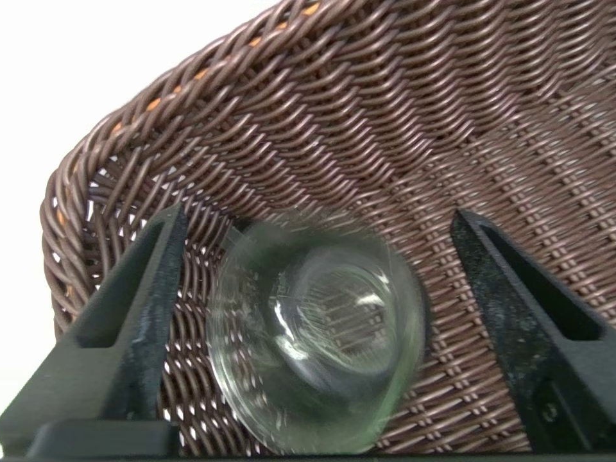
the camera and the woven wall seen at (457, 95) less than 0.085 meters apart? No.
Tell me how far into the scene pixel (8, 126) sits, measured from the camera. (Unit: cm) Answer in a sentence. Pixel (8, 126) lies at roughly 29 centimeters from the camera.
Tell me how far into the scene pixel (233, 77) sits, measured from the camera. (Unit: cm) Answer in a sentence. Pixel (233, 77) is at a depth of 14 centimeters.
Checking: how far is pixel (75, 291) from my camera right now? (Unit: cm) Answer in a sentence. Pixel (75, 291) appears at a camera distance of 13 centimeters.
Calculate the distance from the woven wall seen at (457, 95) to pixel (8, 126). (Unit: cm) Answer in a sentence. The actual distance between the woven wall seen at (457, 95) and pixel (8, 126) is close to 30 centimeters.
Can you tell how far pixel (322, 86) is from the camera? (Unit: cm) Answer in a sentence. The distance between the lens and pixel (322, 86) is 15 centimeters.
